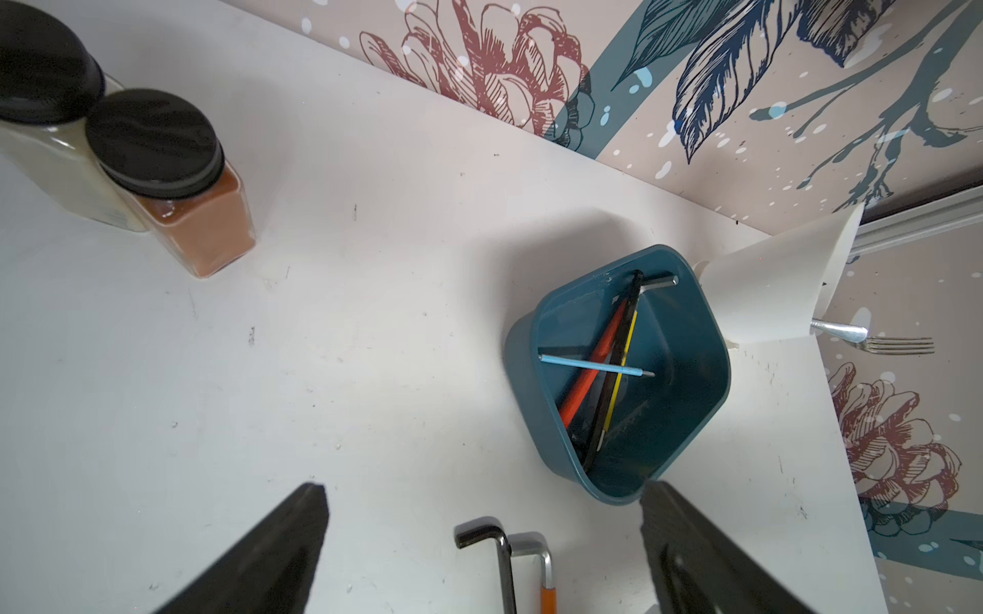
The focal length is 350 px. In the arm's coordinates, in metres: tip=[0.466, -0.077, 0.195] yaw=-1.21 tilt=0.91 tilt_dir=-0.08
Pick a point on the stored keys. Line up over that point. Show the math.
Stored keys: pixel (590, 366)
Where the gripper would land: (364, 453)
Offset right in the picture ~ 0.201 m
Offset up in the picture ~ 0.068 m
Picture right, in the arm's axes = (cos(yaw), sin(yaw)) = (cos(-1.21), sin(-1.21)) = (0.353, -0.936)
Picture up, in the arm's axes = (-sin(yaw), cos(yaw)) = (0.936, 0.353)
Move = offset right * picture right + offset up * picture up = 0.201 * (0.353, -0.936) + 0.068 * (0.936, 0.353) = (0.135, -0.164) m
Target = tip + move = (0.466, -0.077) + (0.135, -0.164) = (0.601, -0.241) m
Length of the move = sqrt(0.135**2 + (-0.164)**2) = 0.212 m
Already lined up (within 0.02 m)? 0.212 >= 0.02, so no
